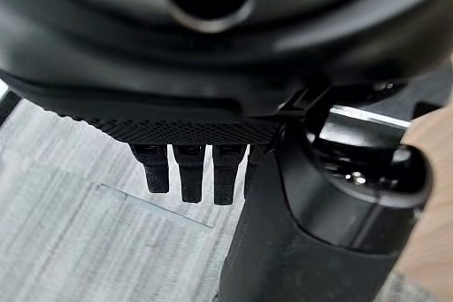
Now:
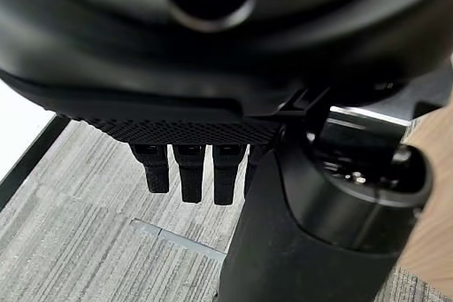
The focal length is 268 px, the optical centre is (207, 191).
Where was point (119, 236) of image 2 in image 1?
[86, 201]
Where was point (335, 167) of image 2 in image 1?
on the gripper
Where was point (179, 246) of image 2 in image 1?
[143, 210]
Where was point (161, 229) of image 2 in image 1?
[126, 195]
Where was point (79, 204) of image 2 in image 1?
[45, 168]
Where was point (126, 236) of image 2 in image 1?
[93, 200]
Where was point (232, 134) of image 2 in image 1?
on the gripper
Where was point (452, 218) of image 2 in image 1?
hidden
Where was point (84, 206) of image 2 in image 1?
[50, 171]
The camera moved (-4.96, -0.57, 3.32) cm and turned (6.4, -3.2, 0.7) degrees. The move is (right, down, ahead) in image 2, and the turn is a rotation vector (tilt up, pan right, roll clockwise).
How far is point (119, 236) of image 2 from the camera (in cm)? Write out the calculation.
Match in image 1: (86, 201)
Lens distortion: small
With the camera's turn undone = (86, 201) rotated by (-6.4, 3.2, -0.7) degrees = (103, 232)
Disparity in x = 103 − 119 = -16 px
Pixels from centre = 103 − 207 = -104 px
Depth = (focal length × move right − pixels from centre × move ahead) / disparity = (268 × (-4.96) − (-104) × 3.32) / (-16) = (-1329.28 − (-345.28)) / (-16) = -984 / (-16) = 61.5 cm
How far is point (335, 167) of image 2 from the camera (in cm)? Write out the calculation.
Match in image 1: it moves with the camera, so can't triangulate
Depth by eye ≈ 5.7 cm
